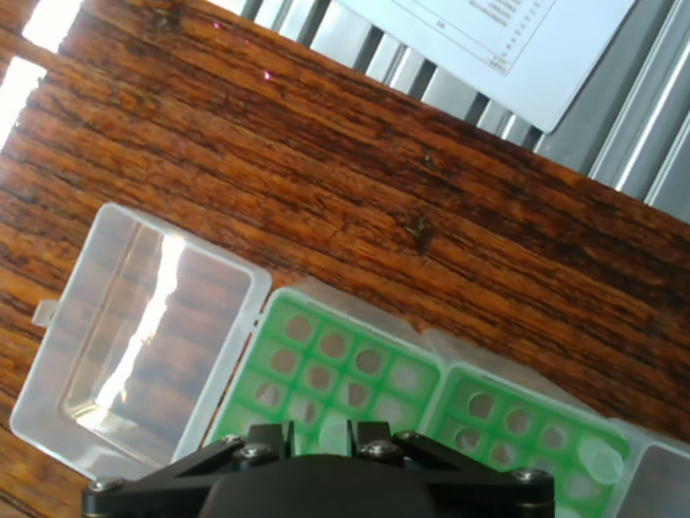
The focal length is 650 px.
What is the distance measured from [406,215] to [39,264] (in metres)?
0.243

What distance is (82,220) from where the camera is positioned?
1.394 feet

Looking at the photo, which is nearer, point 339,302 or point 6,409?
point 339,302

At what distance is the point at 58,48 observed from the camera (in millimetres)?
417

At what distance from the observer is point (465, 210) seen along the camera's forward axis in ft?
1.378

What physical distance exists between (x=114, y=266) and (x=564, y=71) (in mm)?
296

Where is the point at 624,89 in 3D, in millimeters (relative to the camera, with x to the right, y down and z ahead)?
(177, -107, 416)

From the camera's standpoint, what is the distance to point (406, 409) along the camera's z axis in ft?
0.963

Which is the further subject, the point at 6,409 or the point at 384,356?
the point at 6,409

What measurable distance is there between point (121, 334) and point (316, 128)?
7.28 inches

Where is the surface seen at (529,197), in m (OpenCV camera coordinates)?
(0.118, -0.039, 0.419)

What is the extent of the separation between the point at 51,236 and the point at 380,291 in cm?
22.0

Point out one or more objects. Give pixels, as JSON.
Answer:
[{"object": "clear lid", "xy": [140, 353]}]

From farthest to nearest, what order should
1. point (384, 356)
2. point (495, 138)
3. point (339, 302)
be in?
point (495, 138), point (339, 302), point (384, 356)

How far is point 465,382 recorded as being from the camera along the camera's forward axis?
0.958 feet

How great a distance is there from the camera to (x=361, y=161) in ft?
1.376

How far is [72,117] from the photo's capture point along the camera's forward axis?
42.0 cm

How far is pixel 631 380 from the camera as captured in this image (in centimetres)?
42.4
